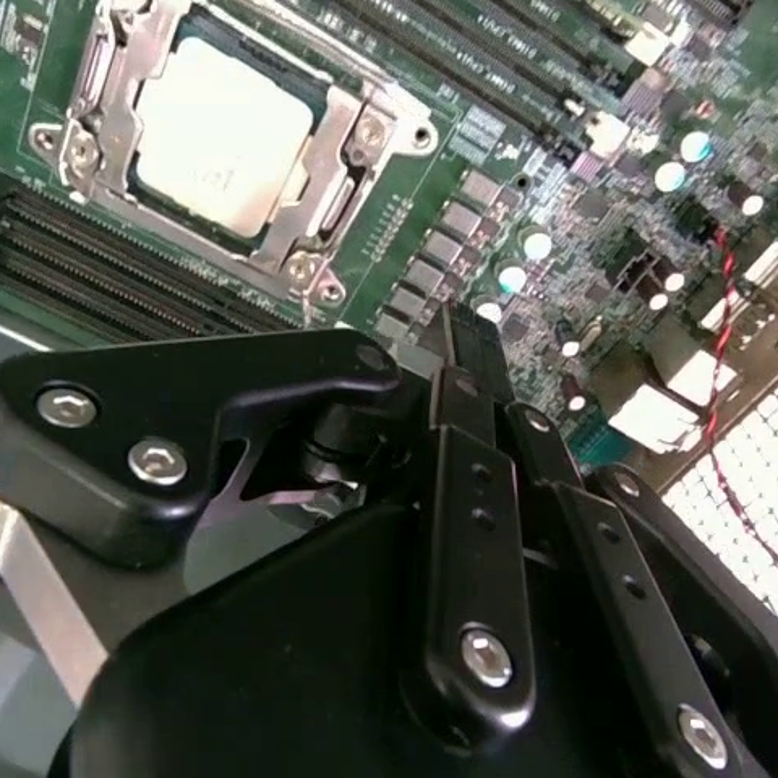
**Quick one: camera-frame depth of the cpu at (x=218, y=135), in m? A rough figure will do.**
0.18 m.

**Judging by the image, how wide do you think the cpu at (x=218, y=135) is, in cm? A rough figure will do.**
4 cm.

